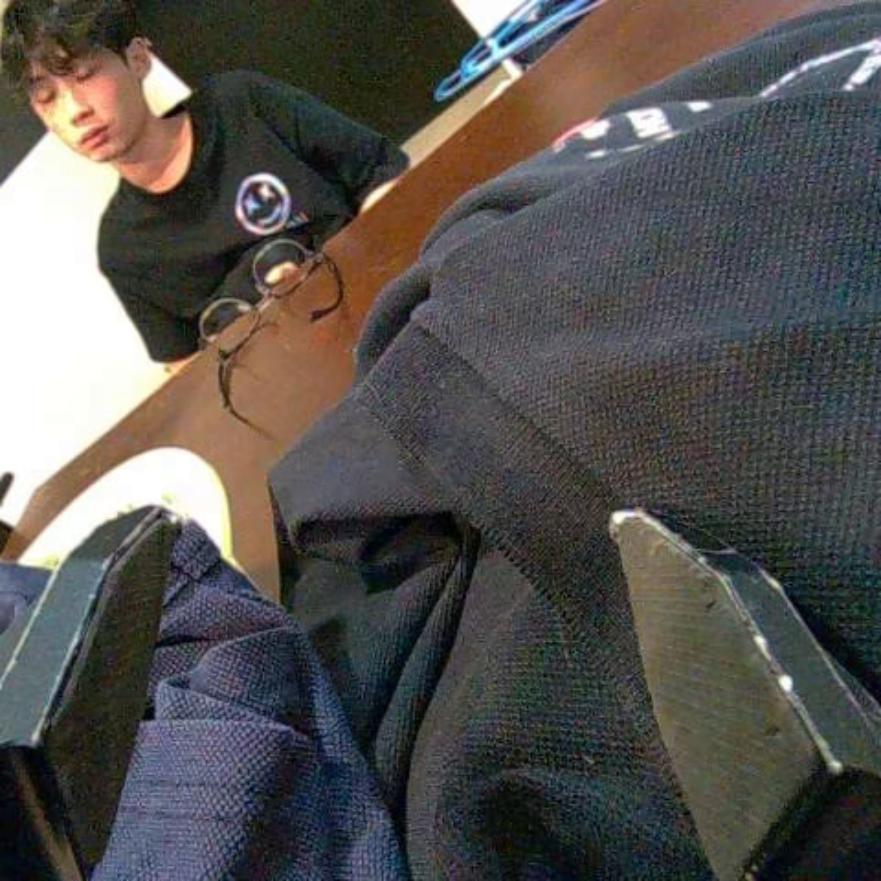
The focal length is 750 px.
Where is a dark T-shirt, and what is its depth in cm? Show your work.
Pixel: (283, 166)
Endpoints: (115, 288), (328, 108)
Span in the image = sqrt((328 - 115)^2 + (288 - 108)^2) = 279 px
Physical span ≈ 39.3 cm
Depth = focal length * physical span / span in the image = 750 * 39.3 / 279 = 105.6 cm
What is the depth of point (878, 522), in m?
0.088
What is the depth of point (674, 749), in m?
0.092
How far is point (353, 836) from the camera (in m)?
0.162
